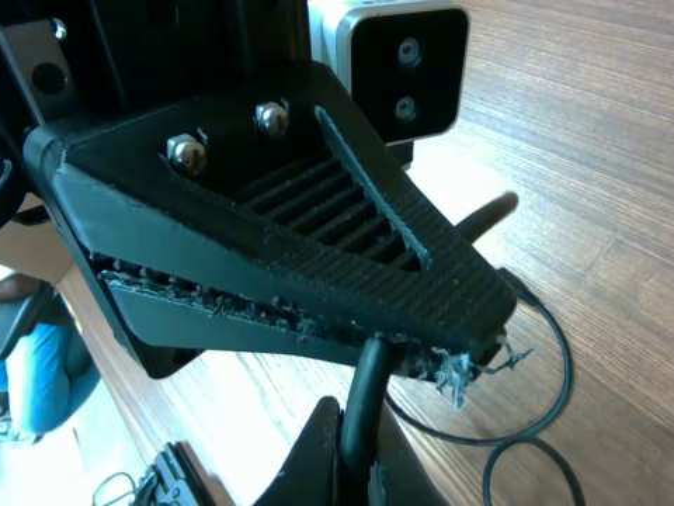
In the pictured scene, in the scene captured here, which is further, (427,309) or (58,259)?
(58,259)

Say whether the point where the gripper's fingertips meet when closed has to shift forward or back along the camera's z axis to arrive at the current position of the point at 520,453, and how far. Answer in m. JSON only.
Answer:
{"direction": "forward", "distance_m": 0.264}

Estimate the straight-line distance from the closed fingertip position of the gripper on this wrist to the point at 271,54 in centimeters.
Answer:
8.5

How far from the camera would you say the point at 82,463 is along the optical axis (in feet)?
6.240

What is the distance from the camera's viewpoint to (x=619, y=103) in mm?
399

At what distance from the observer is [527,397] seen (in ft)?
1.207

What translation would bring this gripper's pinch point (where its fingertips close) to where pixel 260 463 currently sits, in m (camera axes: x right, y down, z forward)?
(-0.083, 0.185, 0.384)

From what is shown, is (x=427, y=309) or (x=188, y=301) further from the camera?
(x=188, y=301)

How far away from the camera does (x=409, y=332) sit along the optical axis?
0.073 meters

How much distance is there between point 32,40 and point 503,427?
39.1cm

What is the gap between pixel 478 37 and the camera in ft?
1.626

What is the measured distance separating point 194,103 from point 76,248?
1.61 inches

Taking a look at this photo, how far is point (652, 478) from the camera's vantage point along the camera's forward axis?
31.2 cm

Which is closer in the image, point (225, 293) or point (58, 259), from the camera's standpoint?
point (225, 293)

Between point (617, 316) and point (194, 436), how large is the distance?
0.458m

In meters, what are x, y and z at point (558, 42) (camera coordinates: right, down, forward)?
(0.223, -0.212, 0.446)

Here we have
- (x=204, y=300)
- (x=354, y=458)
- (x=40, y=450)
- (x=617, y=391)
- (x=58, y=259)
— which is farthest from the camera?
(x=40, y=450)

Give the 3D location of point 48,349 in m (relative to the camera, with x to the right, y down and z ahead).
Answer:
(-0.735, 0.246, 1.185)

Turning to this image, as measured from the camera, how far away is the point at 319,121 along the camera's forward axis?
0.340ft

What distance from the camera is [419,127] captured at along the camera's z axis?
0.532 ft

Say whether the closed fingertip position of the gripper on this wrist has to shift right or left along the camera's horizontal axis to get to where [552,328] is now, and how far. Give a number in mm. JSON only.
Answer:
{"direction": "right", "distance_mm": 177}

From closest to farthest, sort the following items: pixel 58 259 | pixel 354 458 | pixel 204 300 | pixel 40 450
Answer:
pixel 354 458
pixel 204 300
pixel 58 259
pixel 40 450

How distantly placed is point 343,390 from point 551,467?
7.71 inches

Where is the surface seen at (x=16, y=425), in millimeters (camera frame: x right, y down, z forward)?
(-874, 470, 1269)

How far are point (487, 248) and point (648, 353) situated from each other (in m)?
0.152

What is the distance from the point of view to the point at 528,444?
0.357 metres

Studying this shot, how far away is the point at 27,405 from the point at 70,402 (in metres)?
0.110
